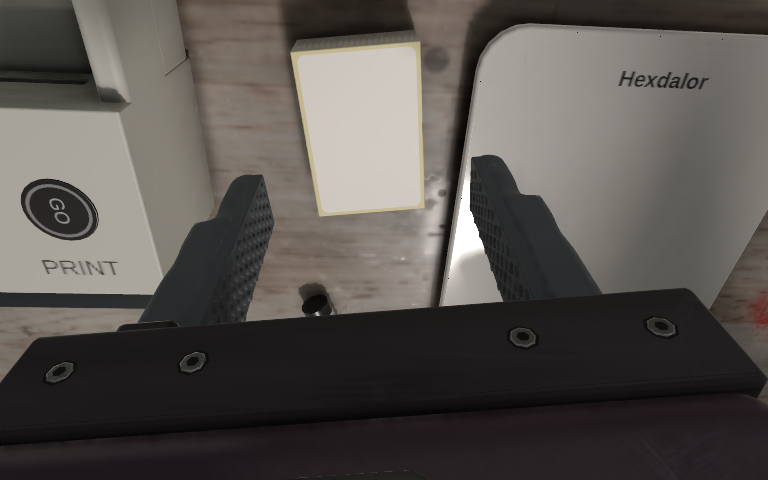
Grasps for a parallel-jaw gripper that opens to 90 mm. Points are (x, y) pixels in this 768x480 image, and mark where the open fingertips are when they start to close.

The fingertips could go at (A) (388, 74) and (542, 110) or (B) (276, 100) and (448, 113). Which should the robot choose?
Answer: B

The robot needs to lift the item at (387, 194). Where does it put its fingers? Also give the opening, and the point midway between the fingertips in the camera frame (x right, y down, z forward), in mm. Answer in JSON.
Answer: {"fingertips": [[286, 129], [442, 116]], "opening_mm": 77, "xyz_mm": [-10, -57, 231]}

